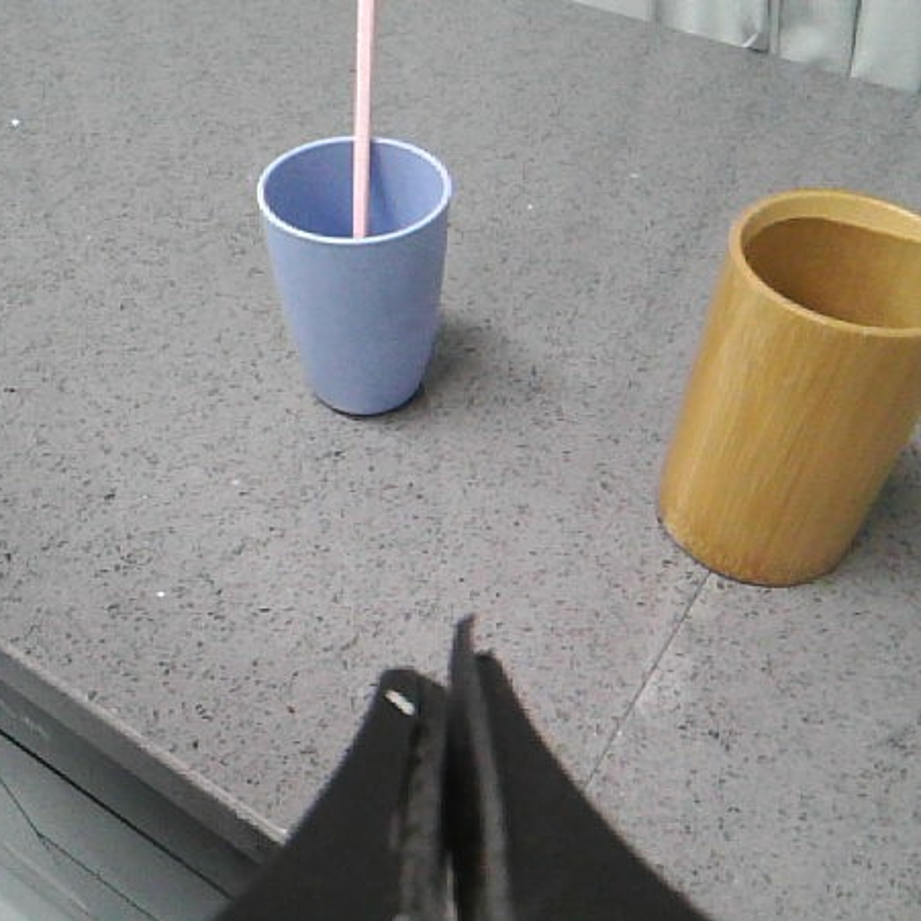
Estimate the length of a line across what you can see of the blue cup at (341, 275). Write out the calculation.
Real size ≈ 6.9 cm
Edges: (274, 275), (442, 275)
Size in pixels = 442 - 274 = 168 px
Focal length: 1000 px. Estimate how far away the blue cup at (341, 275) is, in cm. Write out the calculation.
Distance = focal length · real size / size in pixels = 1000 · 6.9 / 168 = 41.1 cm
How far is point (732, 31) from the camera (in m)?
0.73
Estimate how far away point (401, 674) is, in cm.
11.2
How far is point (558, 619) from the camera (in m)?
0.39
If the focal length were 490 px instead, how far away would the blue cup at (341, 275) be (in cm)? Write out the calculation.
Distance = focal length · real size / size in pixels = 490 · 6.9 / 168 = 20.1 cm
